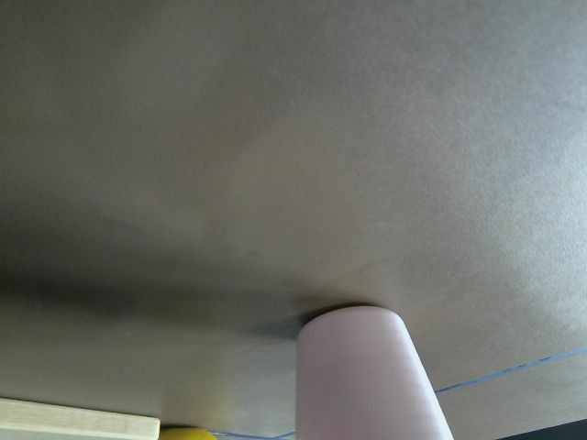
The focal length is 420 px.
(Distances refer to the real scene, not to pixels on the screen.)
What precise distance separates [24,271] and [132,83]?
0.324ft

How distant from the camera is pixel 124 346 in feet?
0.728

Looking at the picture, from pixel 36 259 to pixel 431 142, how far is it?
142 millimetres

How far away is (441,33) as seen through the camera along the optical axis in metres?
0.100

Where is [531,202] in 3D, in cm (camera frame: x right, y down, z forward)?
(8.9, -0.6, 16.0)

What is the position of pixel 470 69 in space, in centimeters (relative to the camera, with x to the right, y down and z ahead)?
(4.5, -3.9, 10.9)

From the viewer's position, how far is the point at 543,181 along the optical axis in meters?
0.151

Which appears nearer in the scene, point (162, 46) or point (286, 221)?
point (162, 46)

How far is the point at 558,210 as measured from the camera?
0.547ft

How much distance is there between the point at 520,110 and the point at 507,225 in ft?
0.206

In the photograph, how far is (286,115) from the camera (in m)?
0.115

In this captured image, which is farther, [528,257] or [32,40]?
[528,257]

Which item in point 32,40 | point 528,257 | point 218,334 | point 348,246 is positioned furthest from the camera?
point 218,334

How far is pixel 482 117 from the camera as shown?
0.123m

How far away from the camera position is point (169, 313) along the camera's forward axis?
0.652 ft

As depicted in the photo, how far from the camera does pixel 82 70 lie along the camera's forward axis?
3.83 inches

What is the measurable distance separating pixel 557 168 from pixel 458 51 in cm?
6.9

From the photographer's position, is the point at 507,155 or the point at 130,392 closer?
the point at 507,155

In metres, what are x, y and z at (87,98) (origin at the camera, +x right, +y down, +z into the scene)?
(-0.050, -0.029, 0.103)

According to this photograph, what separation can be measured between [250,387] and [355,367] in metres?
0.146

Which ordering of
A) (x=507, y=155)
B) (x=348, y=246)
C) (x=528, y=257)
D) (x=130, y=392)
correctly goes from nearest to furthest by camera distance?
(x=507, y=155)
(x=348, y=246)
(x=528, y=257)
(x=130, y=392)

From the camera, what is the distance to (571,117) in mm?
127

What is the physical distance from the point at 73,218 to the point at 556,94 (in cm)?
15.1
